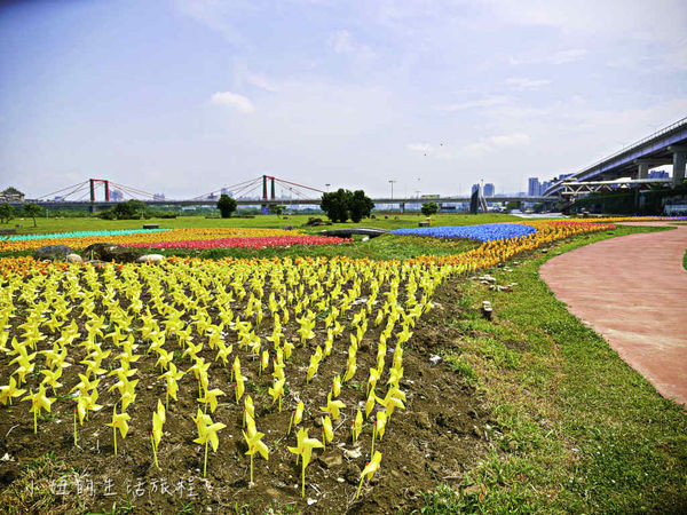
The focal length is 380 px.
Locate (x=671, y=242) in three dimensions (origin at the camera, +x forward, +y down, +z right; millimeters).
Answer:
(15555, -625, 13267)

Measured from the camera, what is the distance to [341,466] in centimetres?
277

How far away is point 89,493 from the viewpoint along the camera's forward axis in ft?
7.60

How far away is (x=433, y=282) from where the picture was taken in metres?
7.45

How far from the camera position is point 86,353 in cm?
418

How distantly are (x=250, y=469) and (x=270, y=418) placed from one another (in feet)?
1.87

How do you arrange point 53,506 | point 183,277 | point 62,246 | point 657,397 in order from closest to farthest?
point 53,506
point 657,397
point 183,277
point 62,246

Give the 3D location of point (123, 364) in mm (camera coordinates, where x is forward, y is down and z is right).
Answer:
(3268, 910, -1873)

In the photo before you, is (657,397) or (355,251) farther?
(355,251)

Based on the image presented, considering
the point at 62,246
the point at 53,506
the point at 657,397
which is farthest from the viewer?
the point at 62,246

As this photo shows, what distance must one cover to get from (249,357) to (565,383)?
3.58 m

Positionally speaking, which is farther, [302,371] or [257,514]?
[302,371]

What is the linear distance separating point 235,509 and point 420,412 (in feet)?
5.92

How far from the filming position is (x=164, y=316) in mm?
5402

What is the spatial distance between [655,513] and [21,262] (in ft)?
40.3

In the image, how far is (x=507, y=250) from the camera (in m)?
12.9

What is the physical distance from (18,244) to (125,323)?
15535 millimetres

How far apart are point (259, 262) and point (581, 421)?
8012mm

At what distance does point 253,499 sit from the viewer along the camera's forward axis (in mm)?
2396

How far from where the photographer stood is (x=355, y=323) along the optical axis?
5223 millimetres

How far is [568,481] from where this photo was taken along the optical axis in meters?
2.88

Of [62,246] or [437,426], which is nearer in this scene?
[437,426]

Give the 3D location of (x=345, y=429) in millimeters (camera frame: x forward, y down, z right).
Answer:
(3164, 1418, 14)
